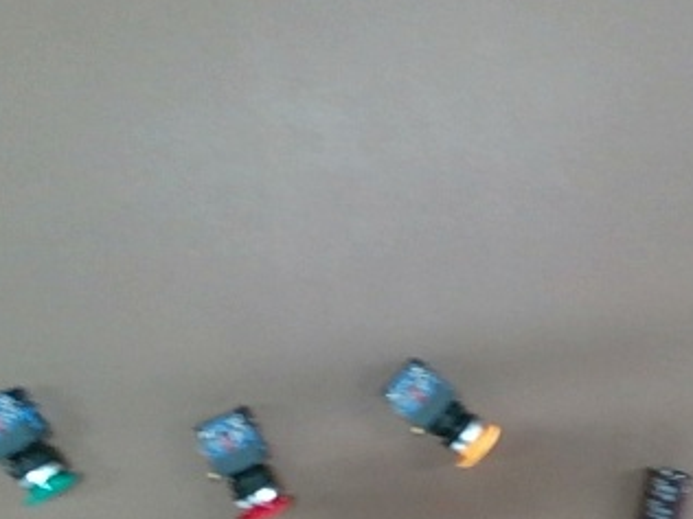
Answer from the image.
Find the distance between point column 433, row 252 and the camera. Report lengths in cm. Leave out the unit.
59.6
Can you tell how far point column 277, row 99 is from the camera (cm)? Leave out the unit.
59.9
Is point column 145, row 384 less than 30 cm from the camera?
No.
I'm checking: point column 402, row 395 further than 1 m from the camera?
No.
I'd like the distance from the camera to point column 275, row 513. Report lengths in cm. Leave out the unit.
61.0
